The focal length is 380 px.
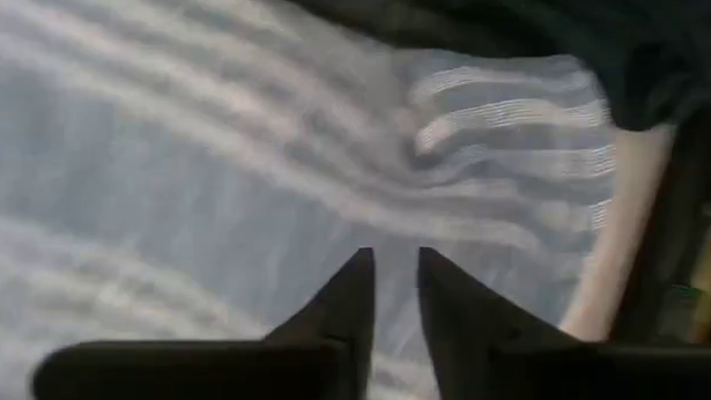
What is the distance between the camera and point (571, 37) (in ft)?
0.45

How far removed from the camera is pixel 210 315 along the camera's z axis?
17.4 centimetres

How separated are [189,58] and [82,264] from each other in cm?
10.4

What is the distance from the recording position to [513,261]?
0.18 m

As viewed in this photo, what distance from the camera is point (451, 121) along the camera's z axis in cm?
16.6

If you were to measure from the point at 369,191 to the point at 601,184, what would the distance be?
11.2cm

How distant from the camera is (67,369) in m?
0.04

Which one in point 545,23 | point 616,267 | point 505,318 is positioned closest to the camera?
point 505,318

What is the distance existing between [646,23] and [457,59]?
0.209 feet

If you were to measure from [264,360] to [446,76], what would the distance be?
5.79 inches

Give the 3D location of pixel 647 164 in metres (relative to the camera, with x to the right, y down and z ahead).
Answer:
(0.139, -0.017, 0.176)

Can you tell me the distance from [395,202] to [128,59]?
0.13 meters

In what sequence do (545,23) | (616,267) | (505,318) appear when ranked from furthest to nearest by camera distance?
(616,267), (545,23), (505,318)

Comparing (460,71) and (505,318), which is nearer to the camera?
(505,318)

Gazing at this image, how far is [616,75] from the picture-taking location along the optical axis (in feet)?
0.48

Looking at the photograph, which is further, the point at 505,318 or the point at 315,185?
the point at 315,185

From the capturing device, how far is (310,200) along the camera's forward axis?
17.4cm

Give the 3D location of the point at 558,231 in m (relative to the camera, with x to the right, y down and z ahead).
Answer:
(0.099, 0.016, 0.182)

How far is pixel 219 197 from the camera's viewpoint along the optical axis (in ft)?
0.55

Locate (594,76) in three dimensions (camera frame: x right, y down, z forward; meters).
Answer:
(0.096, -0.050, 0.150)

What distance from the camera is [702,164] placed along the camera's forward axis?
16.6 cm

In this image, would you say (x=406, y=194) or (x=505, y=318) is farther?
(x=406, y=194)

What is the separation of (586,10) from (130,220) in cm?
19.9
